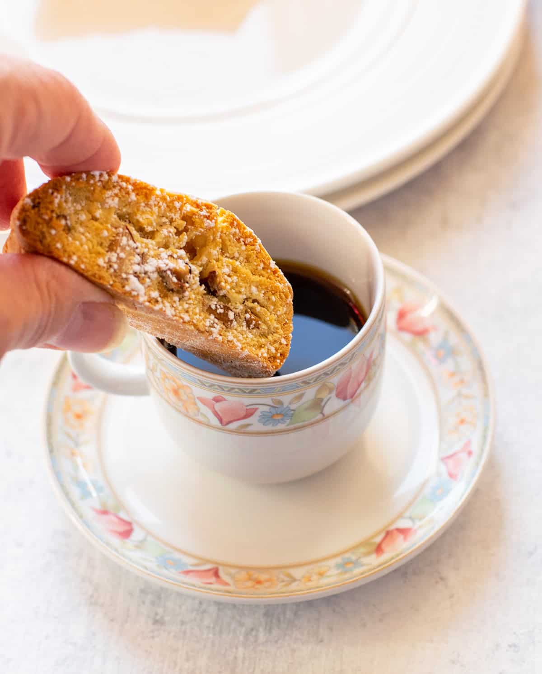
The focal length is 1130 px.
> How wide is the white espresso cup, so I know how far to open the claw? I need it in centimeters. Number only.
6.3
> How far does the floral patterned saucer lie from the point of view of this shot? I need it in centimeters. Number only.
31.2
> What's the physical length of the floral patterned saucer? I need it in centimeters. Number only.
12.0
